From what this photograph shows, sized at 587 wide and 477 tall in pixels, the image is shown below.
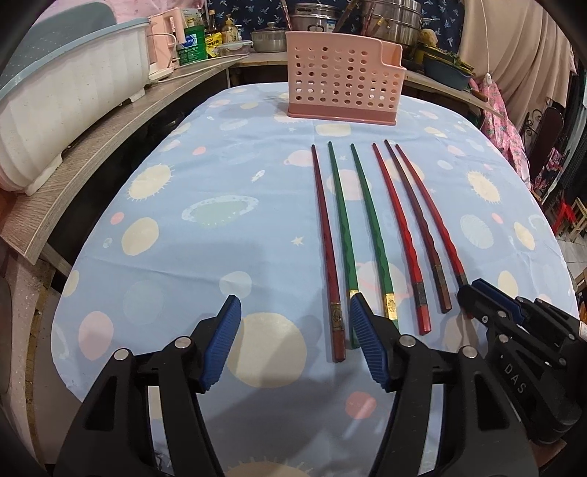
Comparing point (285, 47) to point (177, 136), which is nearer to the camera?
point (177, 136)

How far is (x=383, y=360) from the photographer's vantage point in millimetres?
69

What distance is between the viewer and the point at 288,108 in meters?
0.352

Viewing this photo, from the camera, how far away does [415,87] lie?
0.629 meters

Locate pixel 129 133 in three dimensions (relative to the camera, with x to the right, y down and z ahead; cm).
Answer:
(-23.8, -15.1, 23.5)

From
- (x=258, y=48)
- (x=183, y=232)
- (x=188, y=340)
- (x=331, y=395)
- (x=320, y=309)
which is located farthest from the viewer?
(x=258, y=48)

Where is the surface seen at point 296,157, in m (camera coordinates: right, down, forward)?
(0.003, -0.094, 0.251)

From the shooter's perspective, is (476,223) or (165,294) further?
(476,223)

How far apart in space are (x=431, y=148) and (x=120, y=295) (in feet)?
1.388

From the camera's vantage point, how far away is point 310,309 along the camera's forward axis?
147 mm

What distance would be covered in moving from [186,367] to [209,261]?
0.114 m

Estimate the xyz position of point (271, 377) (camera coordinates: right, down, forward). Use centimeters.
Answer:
(-1.4, 8.6, 11.9)

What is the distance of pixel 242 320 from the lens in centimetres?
14.2

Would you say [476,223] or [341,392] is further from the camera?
[476,223]

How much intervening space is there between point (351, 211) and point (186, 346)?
17.0 cm

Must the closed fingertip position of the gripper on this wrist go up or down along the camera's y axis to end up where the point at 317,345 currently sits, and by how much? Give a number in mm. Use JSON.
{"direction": "down", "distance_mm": 34}

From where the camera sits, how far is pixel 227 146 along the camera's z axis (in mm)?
271

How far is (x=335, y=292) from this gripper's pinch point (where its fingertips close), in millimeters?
36

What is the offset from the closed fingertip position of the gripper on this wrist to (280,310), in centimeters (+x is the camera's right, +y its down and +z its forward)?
(-0.9, 1.5, 1.6)

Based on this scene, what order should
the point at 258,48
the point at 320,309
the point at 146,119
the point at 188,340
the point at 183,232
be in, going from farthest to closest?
1. the point at 258,48
2. the point at 146,119
3. the point at 183,232
4. the point at 320,309
5. the point at 188,340

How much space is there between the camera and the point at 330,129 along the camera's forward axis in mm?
291

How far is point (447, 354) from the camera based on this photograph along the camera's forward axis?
0.065 m

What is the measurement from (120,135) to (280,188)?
243 millimetres

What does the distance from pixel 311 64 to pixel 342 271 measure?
0.966 ft

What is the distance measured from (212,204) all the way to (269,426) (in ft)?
0.629

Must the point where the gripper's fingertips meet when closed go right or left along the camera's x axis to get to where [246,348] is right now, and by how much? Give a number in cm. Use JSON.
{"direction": "left", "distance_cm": 3.0}

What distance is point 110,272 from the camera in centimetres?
16.0
